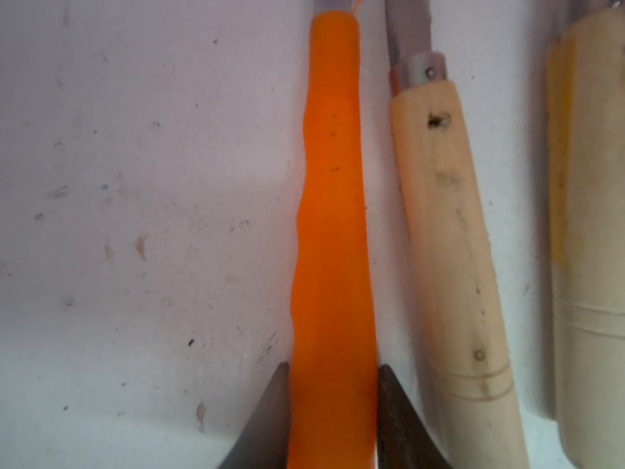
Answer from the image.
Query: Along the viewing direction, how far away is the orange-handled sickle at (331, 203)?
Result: 8.1cm
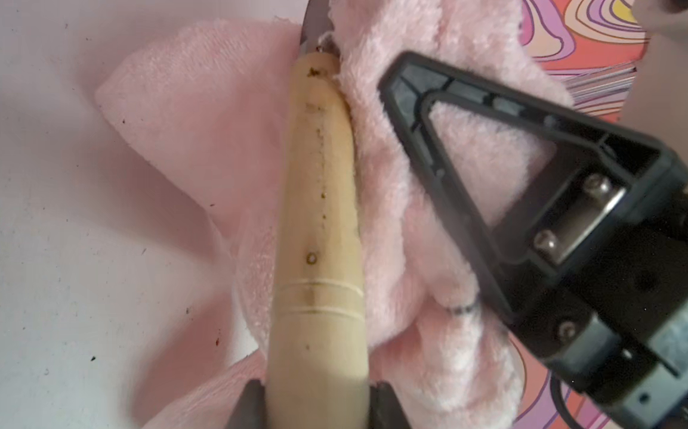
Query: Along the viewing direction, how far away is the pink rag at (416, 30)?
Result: 12.1cm
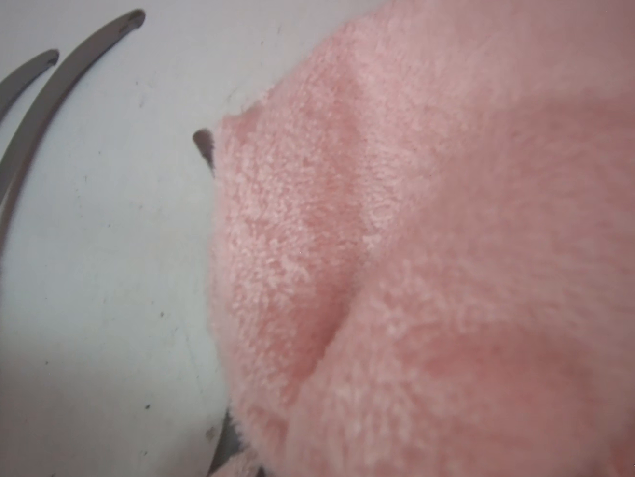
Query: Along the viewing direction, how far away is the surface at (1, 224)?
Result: 19.3cm
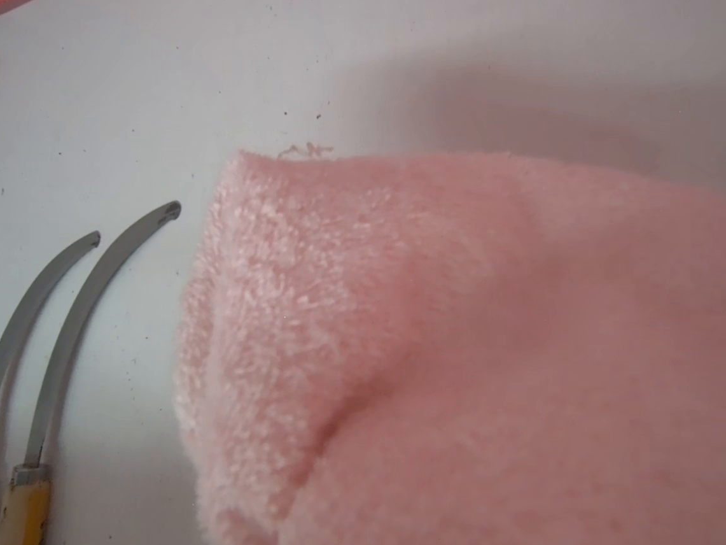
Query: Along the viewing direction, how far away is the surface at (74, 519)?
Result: 22.0cm
